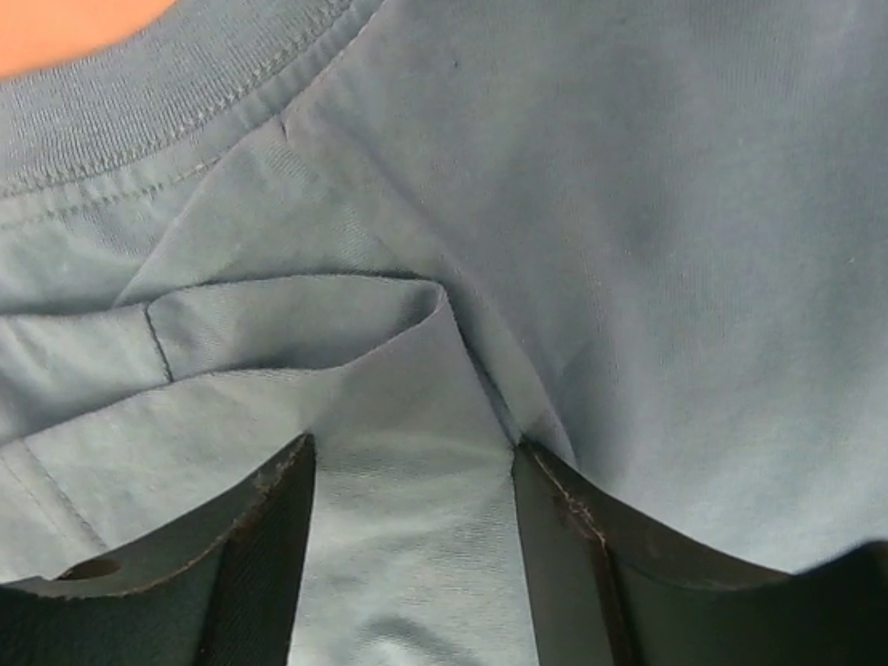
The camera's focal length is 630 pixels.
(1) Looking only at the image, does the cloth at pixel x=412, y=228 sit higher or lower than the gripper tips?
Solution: higher
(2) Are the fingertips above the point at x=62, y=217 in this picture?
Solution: no
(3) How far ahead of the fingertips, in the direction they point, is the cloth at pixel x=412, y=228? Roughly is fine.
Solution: roughly 0.03 m
